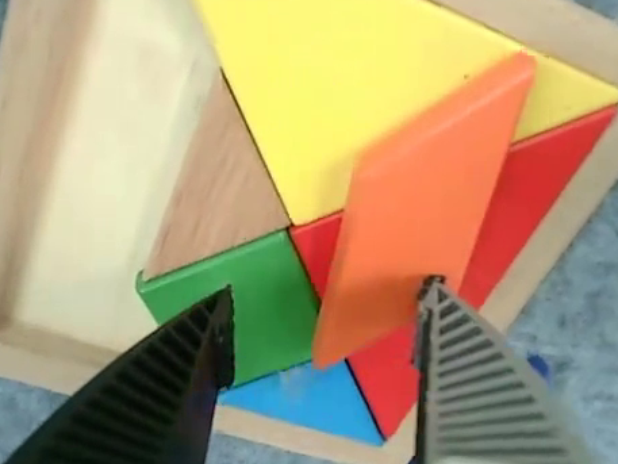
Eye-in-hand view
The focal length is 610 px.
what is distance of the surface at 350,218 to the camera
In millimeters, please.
121 mm
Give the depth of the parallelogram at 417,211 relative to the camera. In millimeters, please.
121 mm
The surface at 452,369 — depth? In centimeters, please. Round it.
10 cm
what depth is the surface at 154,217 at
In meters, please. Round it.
0.13 m
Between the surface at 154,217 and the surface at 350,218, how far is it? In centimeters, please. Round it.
4 cm
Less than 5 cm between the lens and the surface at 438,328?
no
